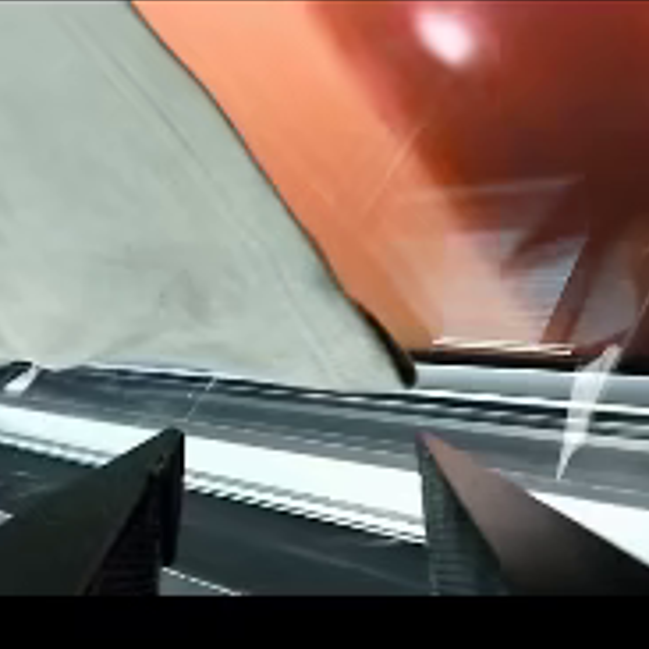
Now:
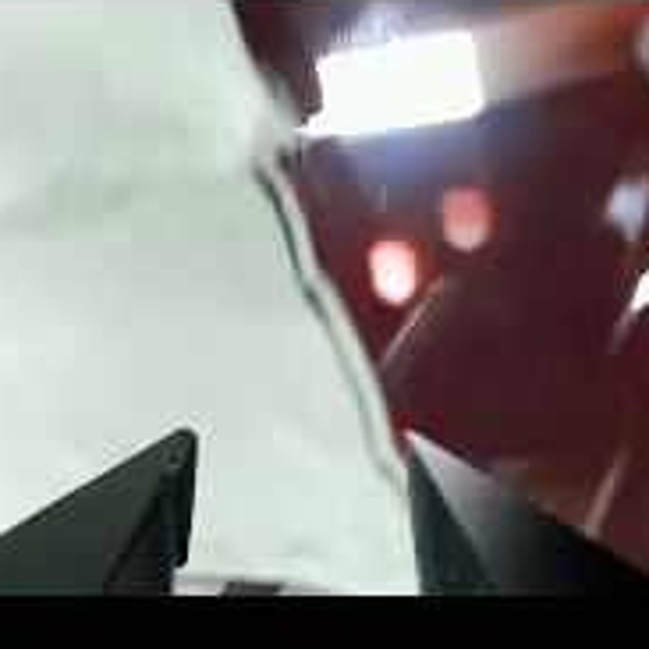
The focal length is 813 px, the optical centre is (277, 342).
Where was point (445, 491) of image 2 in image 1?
on the gripper
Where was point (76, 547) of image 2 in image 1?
on the gripper
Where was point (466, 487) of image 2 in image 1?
on the gripper
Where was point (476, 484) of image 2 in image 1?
on the gripper
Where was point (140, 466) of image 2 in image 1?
on the gripper
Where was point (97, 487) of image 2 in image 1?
on the gripper
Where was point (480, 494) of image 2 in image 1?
on the gripper
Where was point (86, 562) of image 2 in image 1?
on the gripper
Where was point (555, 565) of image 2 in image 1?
on the gripper
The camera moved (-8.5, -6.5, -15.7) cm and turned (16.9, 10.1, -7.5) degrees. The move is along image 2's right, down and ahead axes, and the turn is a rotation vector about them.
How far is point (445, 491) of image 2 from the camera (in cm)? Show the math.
In image 1: it moves with the camera, so can't triangulate
Estimated depth ~ 16.2 cm
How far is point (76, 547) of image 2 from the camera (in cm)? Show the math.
In image 1: it moves with the camera, so can't triangulate
Estimated depth ~ 13.0 cm
